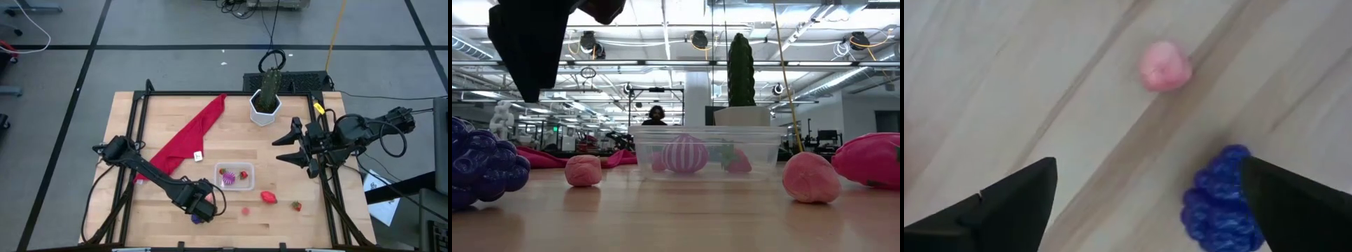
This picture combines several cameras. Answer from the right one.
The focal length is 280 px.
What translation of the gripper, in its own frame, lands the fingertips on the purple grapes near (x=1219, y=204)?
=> 41 millimeters right, then 38 millimeters down, then 31 millimeters forward
